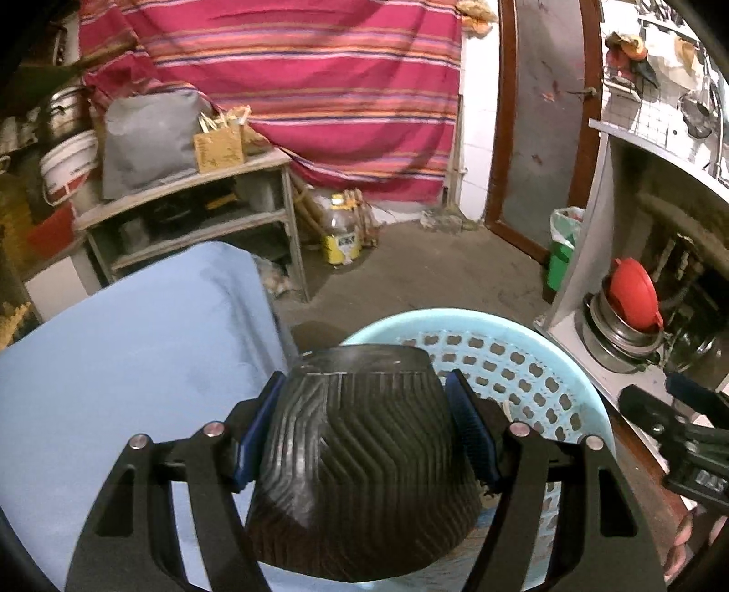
Operator: What is the true 3D distance from pixel [588, 221] to the light blue cloth located at [137, 346]? Reply in plain English.
Robot: About 35.0 in, straight-line.
Operator: How far away from the viewer does the light blue cloth located at [137, 346] sit? Reply in plain English.
Robot: Depth: 9.5 in.
Operator: What depth does the camera see pixel [561, 291] at? Reply in plain English.
Robot: Somewhere near 25.5 in.
